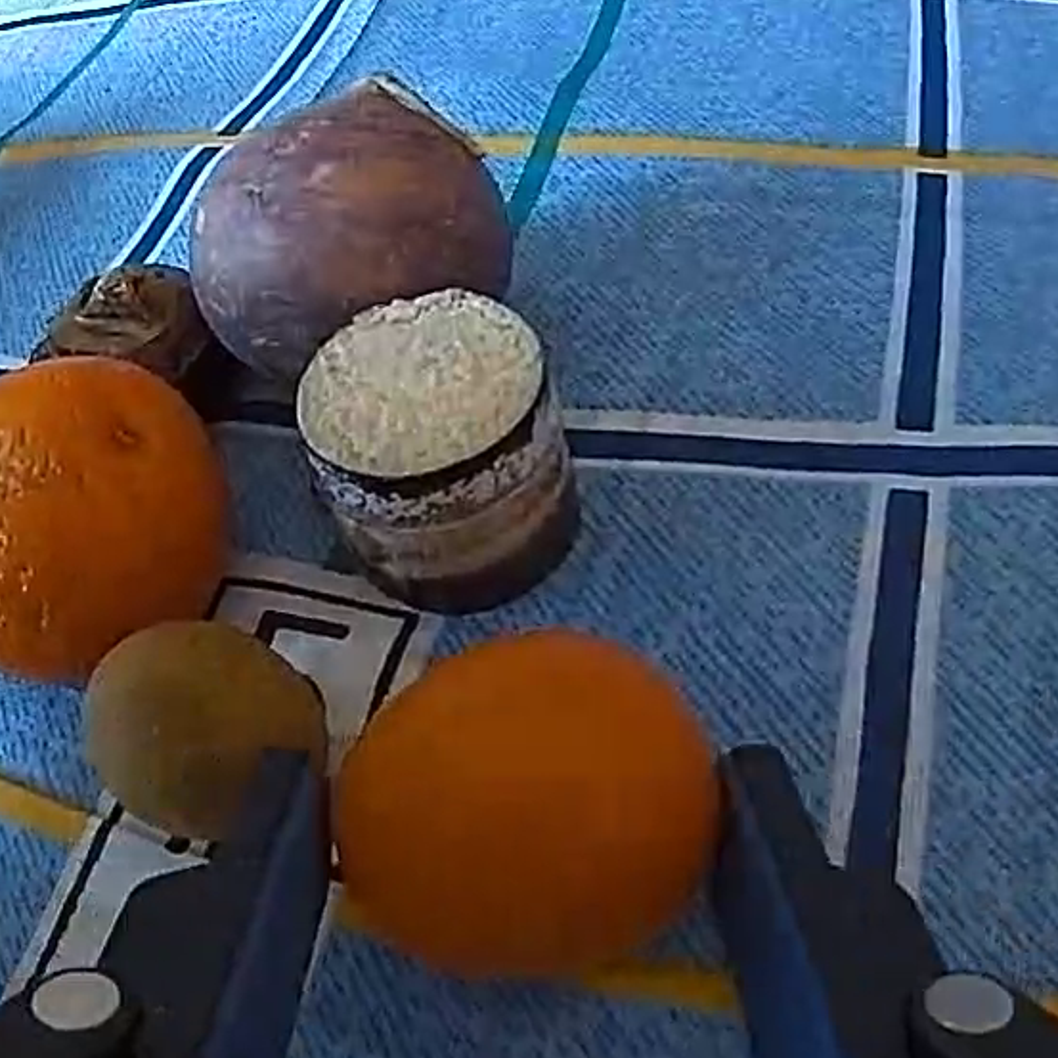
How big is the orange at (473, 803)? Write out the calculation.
Physical size ≈ 3.8 cm
Opposite edges: (333, 803), (718, 803)
Size in pixels = 718 - 333 = 385 px
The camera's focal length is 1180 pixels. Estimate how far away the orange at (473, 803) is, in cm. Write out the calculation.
Distance = focal length * physical size / size in pixels = 1180 * 3.8 / 385 = 11.6 cm
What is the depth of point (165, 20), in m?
0.318
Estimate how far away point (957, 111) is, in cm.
21.8
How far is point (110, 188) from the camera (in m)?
0.256
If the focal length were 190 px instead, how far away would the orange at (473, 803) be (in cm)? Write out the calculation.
Distance = focal length * physical size / size in pixels = 190 * 3.8 / 385 = 1.9 cm
